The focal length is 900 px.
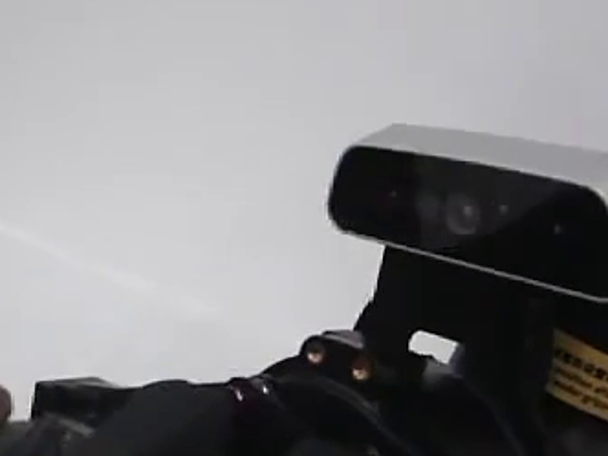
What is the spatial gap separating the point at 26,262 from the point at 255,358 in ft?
0.722

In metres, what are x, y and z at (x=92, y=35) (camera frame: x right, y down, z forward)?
(-0.177, -0.161, 0.760)

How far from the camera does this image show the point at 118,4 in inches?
29.42

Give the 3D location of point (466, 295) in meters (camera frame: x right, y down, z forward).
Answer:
(0.035, 0.015, 0.197)

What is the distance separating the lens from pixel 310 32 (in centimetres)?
72.0

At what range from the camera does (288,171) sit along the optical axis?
761mm

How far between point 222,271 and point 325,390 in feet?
2.049

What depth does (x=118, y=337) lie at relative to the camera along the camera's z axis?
71.4 centimetres

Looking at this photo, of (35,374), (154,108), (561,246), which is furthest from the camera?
(154,108)

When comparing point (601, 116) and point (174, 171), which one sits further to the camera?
point (174, 171)

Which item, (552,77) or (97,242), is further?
(97,242)

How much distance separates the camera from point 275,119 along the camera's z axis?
0.750 metres

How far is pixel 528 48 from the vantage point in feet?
2.248

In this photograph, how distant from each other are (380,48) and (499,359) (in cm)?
54.2

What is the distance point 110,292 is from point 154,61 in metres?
0.201

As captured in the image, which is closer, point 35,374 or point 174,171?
point 35,374

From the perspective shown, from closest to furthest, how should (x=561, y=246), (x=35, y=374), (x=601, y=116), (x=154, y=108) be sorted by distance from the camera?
1. (x=561, y=246)
2. (x=35, y=374)
3. (x=601, y=116)
4. (x=154, y=108)

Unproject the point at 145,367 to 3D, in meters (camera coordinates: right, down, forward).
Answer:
(-0.121, 0.106, 0.685)

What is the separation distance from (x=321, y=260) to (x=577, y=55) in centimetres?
26.3

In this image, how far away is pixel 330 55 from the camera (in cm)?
72.2

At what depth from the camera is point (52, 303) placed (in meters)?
0.735

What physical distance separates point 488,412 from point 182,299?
2.068 feet

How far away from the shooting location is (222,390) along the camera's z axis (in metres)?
0.186
